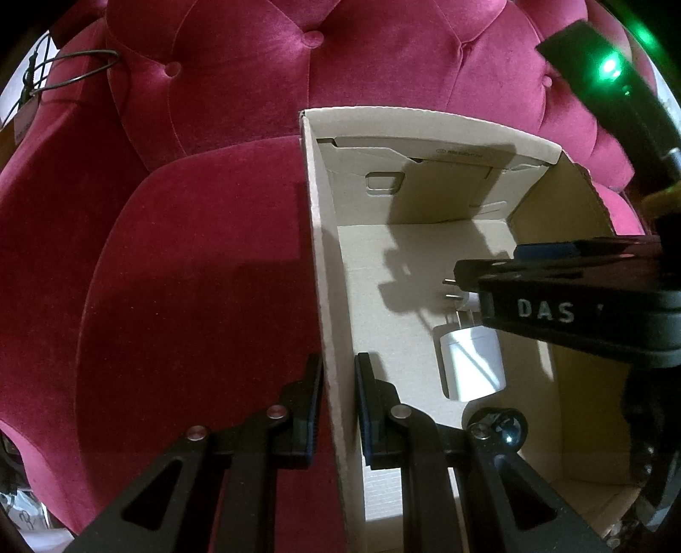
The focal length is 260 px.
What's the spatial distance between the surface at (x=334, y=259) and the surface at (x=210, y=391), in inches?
5.4
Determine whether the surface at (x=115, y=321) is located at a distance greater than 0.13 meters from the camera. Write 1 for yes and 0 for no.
1
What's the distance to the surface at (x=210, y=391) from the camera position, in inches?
6.6
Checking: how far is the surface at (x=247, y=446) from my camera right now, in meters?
0.061
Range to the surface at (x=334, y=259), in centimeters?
11.2
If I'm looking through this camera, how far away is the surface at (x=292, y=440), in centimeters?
6.9
